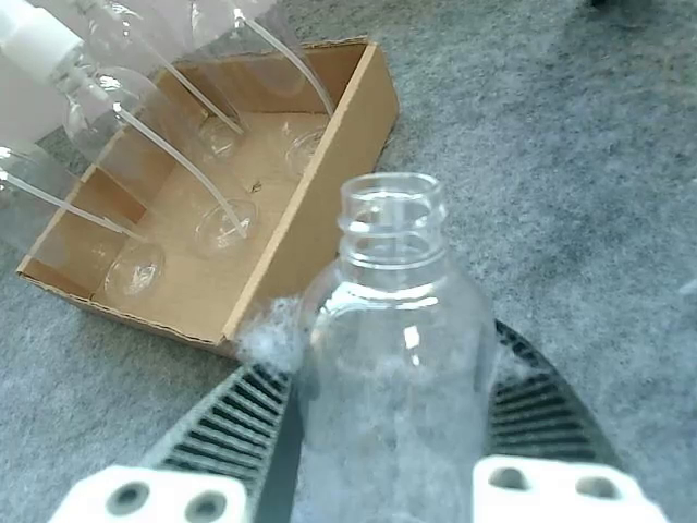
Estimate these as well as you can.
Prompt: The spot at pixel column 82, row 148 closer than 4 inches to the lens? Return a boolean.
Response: False

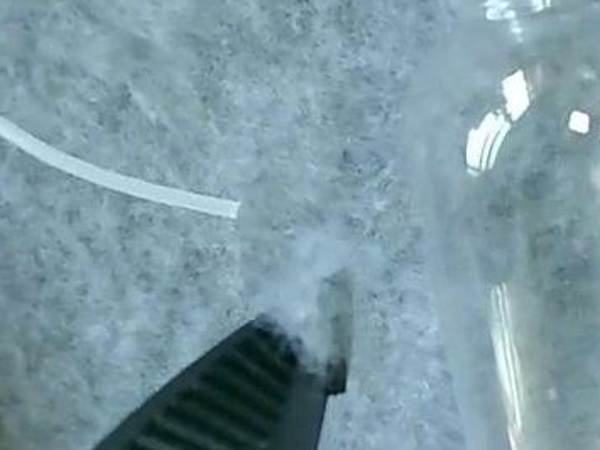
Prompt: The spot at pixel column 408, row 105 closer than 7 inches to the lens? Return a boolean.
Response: True

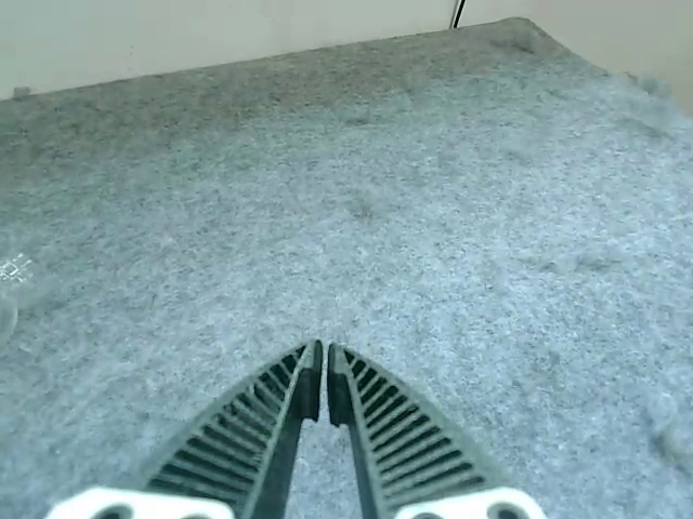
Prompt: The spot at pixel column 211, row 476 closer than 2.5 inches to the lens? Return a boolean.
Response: False

